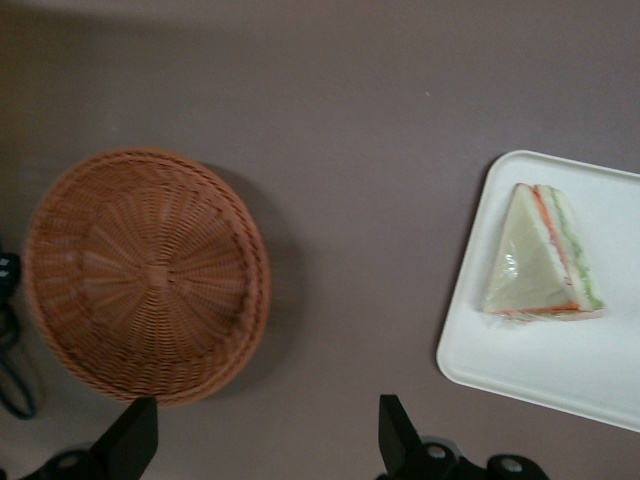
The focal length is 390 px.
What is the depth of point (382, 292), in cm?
45.0
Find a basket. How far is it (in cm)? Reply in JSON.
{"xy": [146, 273], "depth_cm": 46.9}
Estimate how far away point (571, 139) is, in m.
0.41
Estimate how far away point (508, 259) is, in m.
0.42
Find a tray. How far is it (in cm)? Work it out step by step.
Pixel: (540, 366)
Endpoints: (534, 403), (598, 166)
Apparent size = √((598 - 534)² + (403 - 166)²) = 245 px
Real size ≈ 26.8 cm
Distance from the camera = focal length × real size / apparent size = 390 × 26.8 / 245 = 42.7 cm
